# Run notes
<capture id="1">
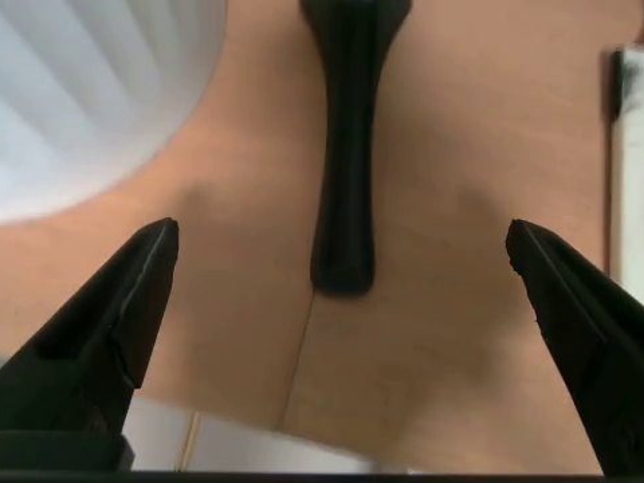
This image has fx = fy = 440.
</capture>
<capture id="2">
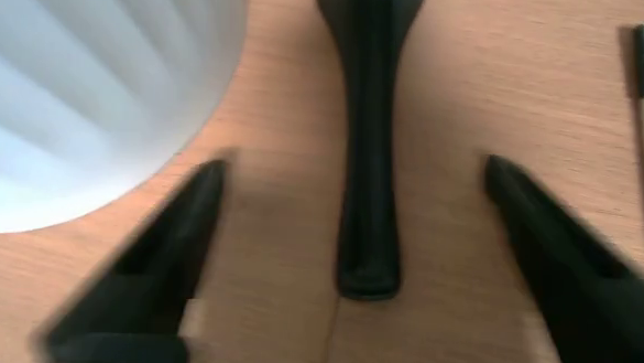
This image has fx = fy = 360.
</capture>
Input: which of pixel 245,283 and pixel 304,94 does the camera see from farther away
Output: Pixel 304,94 is further away.
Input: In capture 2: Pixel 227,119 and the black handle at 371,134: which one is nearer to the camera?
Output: The black handle at 371,134, by the look of it.
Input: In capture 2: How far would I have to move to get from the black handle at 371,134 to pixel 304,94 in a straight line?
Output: Around 4.5 cm, point to point.
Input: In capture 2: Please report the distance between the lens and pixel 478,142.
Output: It's about 15.7 cm away.
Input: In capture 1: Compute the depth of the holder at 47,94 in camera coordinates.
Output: 11.8 cm.
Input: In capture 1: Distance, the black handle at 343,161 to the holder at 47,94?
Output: Straight line: 10.2 cm.
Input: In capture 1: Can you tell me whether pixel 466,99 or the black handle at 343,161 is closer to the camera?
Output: The black handle at 343,161 is nearer.
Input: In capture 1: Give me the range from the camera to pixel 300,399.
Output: 16.5 cm or so.
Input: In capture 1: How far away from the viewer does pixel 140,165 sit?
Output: It's 16.8 cm away.
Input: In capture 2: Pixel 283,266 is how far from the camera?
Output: 14.1 cm, roughly.
